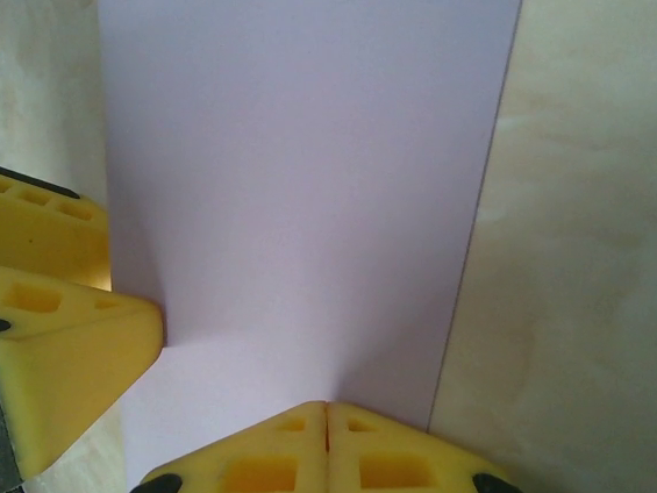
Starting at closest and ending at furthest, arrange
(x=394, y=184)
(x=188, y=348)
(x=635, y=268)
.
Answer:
1. (x=635, y=268)
2. (x=394, y=184)
3. (x=188, y=348)

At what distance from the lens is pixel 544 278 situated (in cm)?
6.1

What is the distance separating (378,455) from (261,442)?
0.062 feet

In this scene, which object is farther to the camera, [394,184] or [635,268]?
[394,184]

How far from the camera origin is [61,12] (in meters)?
0.155

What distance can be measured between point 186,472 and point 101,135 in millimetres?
123

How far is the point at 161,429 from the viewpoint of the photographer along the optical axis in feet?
0.472

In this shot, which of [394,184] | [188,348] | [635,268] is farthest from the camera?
[188,348]

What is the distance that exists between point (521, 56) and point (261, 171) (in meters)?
0.053

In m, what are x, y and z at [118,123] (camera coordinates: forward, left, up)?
(0.131, 0.061, 0.035)

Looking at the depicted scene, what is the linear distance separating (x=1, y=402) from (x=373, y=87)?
87 mm

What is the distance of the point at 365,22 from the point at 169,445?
132mm

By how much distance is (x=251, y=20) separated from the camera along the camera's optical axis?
0.292 ft

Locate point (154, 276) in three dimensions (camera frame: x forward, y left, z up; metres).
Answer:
(0.129, 0.050, -0.008)

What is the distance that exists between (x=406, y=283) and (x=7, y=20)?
22.1 centimetres

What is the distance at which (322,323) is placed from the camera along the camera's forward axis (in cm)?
9.0

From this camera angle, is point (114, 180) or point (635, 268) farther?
point (114, 180)

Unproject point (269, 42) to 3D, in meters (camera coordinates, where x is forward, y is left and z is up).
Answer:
(0.087, 0.011, 0.039)

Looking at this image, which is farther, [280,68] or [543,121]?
[280,68]

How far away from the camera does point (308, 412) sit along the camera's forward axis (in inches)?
3.29

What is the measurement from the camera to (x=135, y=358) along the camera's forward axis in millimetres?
110

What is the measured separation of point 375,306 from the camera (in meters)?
0.081

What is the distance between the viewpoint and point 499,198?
6.3 centimetres
